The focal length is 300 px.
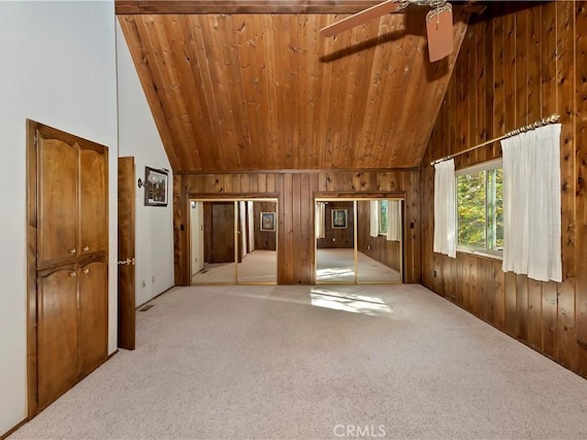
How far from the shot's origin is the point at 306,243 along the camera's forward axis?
19.6 ft

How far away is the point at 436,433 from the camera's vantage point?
6.00 feet

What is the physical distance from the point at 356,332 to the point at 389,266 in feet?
13.8

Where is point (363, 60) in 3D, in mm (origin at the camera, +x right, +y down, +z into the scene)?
(945, -2145, 3965)

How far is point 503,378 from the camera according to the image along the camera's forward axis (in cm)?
241

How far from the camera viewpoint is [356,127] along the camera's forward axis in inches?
196

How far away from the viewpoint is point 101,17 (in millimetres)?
2861

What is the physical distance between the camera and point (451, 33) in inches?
94.2

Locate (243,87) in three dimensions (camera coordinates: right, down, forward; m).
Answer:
(-0.71, -1.92, 4.32)

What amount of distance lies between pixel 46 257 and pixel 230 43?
10.3ft

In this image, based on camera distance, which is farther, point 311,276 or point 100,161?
point 311,276

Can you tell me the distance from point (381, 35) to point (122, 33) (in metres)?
3.24

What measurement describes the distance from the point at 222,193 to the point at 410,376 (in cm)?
469

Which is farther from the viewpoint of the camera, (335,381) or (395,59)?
(395,59)

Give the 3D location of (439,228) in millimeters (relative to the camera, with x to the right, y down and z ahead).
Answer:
(2348, 133, 4692)

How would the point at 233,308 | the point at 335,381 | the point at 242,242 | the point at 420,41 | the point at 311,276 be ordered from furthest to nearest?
the point at 242,242 → the point at 311,276 → the point at 233,308 → the point at 420,41 → the point at 335,381

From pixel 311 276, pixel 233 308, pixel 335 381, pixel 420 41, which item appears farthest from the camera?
pixel 311 276

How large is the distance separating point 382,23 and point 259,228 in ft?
24.9

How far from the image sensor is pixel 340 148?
5441mm

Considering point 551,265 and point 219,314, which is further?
point 219,314

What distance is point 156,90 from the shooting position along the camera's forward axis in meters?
4.44

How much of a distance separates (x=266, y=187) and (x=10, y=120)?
4236 mm

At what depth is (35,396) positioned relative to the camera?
6.86 feet
